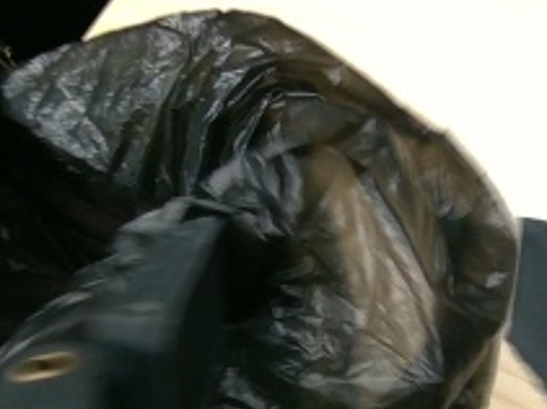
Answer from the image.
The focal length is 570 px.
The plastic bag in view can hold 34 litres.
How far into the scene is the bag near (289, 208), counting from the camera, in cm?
12.2 centimetres
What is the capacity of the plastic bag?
34 litres
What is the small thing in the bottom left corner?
It is a small gold-coloured oval ring or fitting on a dark surface.
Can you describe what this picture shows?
It is a blurry close-up of crinkled, shiny dark plastic, with a dark object in front of it at the lower left and a pale, bright area behind.
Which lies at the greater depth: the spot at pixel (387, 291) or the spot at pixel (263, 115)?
the spot at pixel (263, 115)
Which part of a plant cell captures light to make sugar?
The chloroplast
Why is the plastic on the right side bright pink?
It isn't pink; the plastic there is black and partly see-through, with a brownish look.
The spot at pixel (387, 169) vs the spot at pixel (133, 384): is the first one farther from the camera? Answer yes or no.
yes
